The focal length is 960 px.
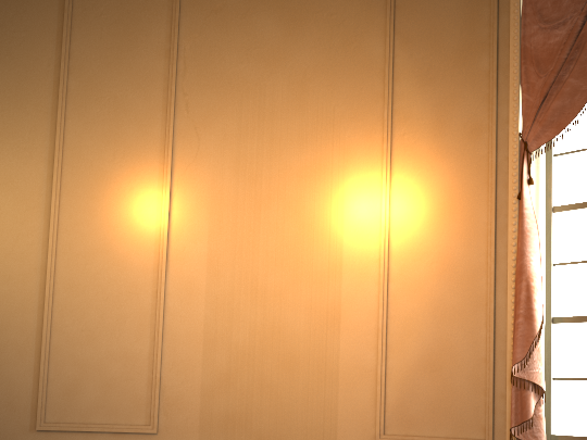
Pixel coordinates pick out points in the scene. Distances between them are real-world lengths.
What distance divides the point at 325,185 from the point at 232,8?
131 centimetres

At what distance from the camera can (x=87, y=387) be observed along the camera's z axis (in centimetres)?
578

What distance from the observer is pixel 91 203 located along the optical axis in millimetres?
5976

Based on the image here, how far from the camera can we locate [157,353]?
19.1 feet

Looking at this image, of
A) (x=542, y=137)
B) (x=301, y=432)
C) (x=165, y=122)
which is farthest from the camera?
(x=165, y=122)

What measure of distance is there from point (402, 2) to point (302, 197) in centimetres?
131

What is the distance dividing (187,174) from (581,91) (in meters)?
2.40

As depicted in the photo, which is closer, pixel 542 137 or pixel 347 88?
pixel 542 137

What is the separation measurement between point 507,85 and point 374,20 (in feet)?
3.23

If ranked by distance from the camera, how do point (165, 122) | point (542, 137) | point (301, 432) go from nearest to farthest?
point (542, 137), point (301, 432), point (165, 122)

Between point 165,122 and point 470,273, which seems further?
point 165,122

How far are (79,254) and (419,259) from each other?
6.75 ft

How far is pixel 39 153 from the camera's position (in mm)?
5983

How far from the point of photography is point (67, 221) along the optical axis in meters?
5.94

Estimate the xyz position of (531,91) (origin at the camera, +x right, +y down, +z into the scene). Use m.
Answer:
(1.30, -0.70, 5.28)

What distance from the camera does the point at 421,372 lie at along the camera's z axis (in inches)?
212

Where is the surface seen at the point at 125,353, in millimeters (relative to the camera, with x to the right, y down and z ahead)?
(-1011, 808, 5827)

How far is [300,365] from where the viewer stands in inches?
223

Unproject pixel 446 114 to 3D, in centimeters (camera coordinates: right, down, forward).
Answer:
(88, -61, 558)

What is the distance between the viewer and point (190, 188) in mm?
5999

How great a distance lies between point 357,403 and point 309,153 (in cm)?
154

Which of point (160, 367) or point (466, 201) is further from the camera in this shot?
point (160, 367)

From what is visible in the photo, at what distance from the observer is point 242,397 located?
5719 millimetres
